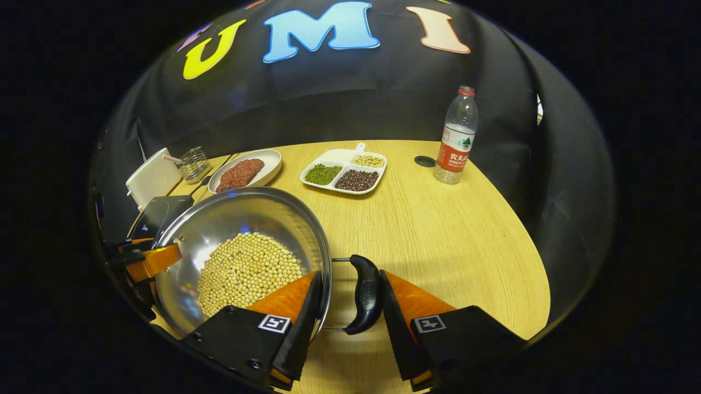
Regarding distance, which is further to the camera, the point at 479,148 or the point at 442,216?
the point at 479,148

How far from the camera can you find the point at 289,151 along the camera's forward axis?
0.519 meters

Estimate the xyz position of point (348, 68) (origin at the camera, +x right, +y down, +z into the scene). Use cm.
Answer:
(-1.3, -44.9, 38.4)

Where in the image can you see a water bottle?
(457,137)

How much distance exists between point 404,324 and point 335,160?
1.298 ft

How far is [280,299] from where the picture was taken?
0.302 feet

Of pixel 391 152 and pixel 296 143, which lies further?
pixel 296 143

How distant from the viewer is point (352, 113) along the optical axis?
49.6 cm

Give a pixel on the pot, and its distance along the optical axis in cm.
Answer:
(235, 213), 22.2 cm

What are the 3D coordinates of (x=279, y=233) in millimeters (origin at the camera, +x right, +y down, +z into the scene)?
(-96, 48, 215)

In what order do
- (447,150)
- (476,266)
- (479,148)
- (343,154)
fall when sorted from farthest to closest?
(479,148), (343,154), (447,150), (476,266)

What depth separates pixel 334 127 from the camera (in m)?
0.534

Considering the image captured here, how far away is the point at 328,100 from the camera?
1.531 ft

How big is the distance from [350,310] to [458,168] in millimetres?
335

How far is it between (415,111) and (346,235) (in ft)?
1.607

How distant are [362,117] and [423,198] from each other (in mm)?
369

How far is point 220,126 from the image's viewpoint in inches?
19.58

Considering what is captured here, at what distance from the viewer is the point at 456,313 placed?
0.201ft

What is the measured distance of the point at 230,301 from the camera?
0.145 meters
